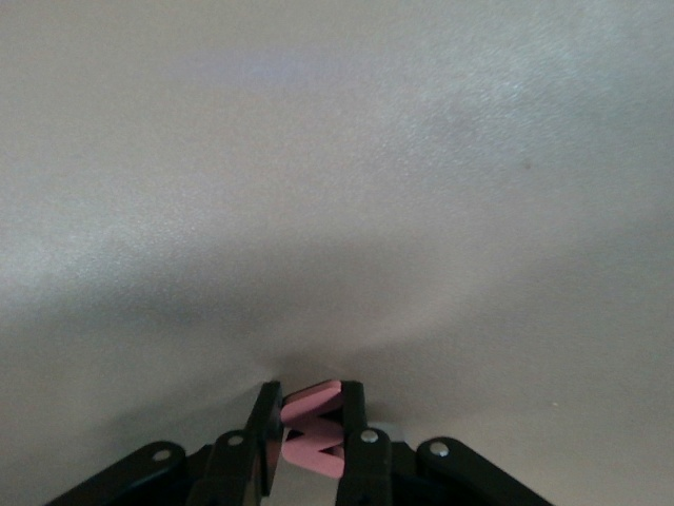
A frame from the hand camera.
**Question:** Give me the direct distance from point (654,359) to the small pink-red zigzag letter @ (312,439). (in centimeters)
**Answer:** About 13.4cm.

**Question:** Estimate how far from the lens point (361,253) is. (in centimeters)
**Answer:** Looks like 15.3cm.

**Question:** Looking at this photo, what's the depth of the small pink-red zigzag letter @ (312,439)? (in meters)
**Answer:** About 0.149m.

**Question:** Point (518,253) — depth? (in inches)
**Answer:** Close to 6.0in.

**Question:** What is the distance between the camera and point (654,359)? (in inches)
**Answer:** 6.1in or so.

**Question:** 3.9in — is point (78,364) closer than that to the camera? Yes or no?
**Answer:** No

